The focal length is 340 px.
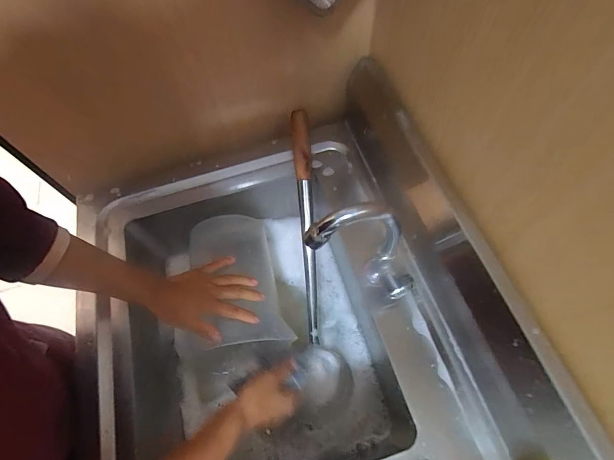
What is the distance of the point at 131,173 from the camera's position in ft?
1.793

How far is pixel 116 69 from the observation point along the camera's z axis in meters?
0.439

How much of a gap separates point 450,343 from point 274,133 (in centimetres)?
41.7

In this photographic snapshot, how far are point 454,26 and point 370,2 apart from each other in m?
0.132

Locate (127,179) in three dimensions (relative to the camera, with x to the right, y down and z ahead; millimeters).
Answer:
(-287, -80, 548)

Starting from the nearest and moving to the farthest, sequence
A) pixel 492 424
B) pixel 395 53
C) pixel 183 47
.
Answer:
pixel 492 424
pixel 183 47
pixel 395 53

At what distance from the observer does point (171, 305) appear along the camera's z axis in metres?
0.468

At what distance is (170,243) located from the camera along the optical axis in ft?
2.006

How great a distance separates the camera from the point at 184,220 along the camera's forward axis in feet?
1.896

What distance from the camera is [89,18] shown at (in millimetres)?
386

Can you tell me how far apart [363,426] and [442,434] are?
0.175 metres

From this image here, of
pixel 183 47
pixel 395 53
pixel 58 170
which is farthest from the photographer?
pixel 395 53

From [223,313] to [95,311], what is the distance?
0.538 ft

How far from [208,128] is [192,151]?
4.7 centimetres

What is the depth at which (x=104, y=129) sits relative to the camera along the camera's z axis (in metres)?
0.495

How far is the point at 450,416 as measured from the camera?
1.277ft

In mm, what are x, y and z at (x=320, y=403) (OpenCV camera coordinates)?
(21, 275, 546)

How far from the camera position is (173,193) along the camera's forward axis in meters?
0.544

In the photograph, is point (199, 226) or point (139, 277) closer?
point (139, 277)

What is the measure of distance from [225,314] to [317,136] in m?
0.333

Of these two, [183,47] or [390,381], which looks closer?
[183,47]

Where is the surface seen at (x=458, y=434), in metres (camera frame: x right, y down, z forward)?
(0.168, 0.227, 0.380)

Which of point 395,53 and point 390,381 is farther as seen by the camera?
point 395,53
